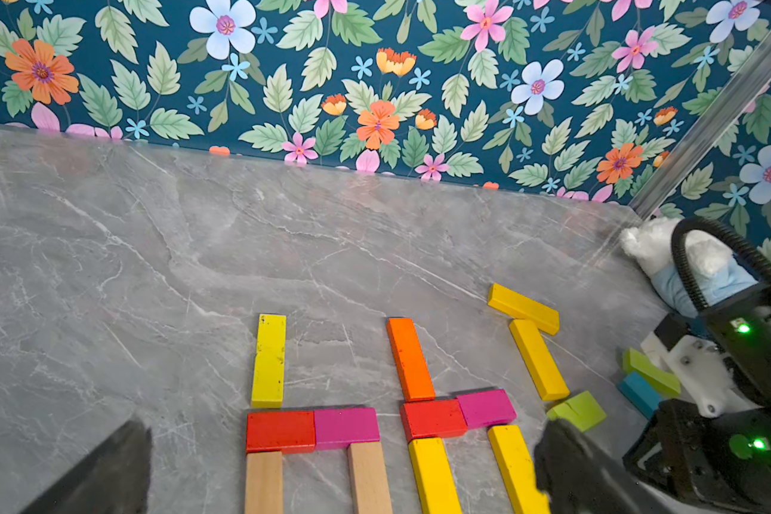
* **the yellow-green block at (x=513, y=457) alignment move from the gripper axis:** right by 15.4 centimetres, then down by 28.3 centimetres
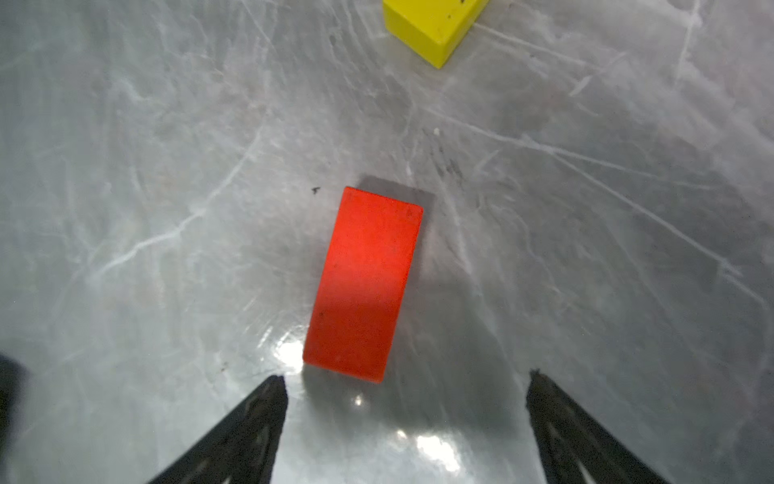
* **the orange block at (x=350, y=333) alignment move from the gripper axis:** left by 1.6 centimetres, then up by 1.9 centimetres
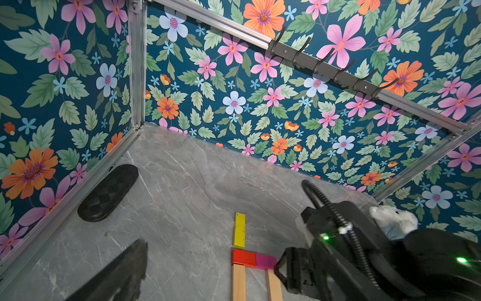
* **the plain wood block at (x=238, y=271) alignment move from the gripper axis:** right by 1.3 centimetres, then down by 31.7 centimetres
